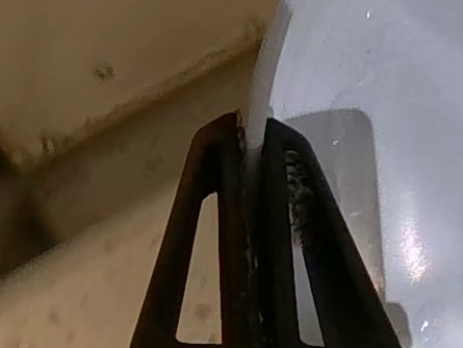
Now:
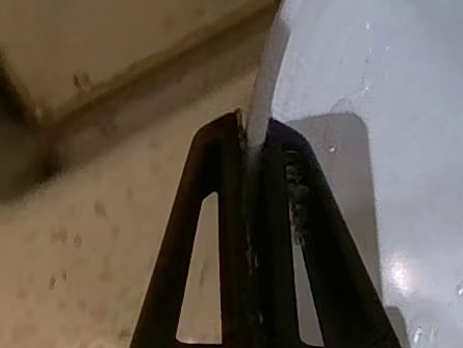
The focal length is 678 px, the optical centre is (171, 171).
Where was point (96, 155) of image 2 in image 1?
[51, 259]
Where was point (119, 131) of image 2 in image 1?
[75, 232]
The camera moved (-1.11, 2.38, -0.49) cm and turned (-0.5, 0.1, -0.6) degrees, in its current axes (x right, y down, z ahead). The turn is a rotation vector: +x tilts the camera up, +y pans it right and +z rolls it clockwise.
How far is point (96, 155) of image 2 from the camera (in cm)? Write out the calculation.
Same point in image 1: (51, 259)
Lens distortion: small
Corrected for the turn = (51, 259) rotated by (0.5, -0.1, 0.6) degrees = (49, 252)
Parallax in y = 252 - 155 = 97 px
Pixels from centre = 252 - 171 = 81 px
Depth = (focal length * move down - pixels from centre * move ahead) / parallax = (678 * 2.38 - 81 * (-0.49)) / 97 = (1613.64 - (-39.69)) / 97 = 1653.33 / 97 = 17.0 cm
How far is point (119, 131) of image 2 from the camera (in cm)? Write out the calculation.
Same point in image 1: (75, 232)
Lens distortion: small
Corrected for the turn = (75, 232) rotated by (0.5, -0.1, 0.6) degrees = (73, 225)
Parallax in y = 225 - 131 = 94 px
Pixels from centre = 225 - 171 = 54 px
Depth = (focal length * move down - pixels from centre * move ahead) / parallax = (678 * 2.38 - 54 * (-0.49)) / 94 = (1613.64 - (-26.46)) / 94 = 1640.1 / 94 = 17.4 cm
